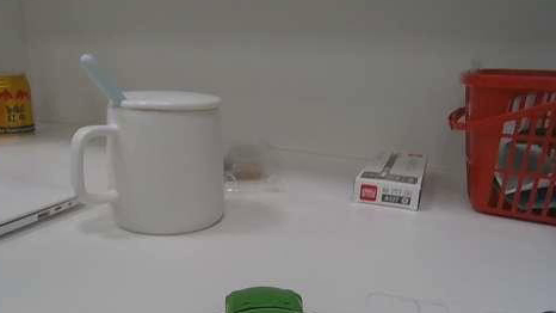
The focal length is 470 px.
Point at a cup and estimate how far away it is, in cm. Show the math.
Pixel: (161, 136)
Opposite edges: (72, 162), (222, 162)
Apparent size = 222 - 72 = 150 px
Actual size ≈ 10.8 cm
Distance = focal length · actual size / apparent size = 470 · 10.8 / 150 = 33.8 cm
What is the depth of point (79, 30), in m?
0.743
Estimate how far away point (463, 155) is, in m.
0.541
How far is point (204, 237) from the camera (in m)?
0.345
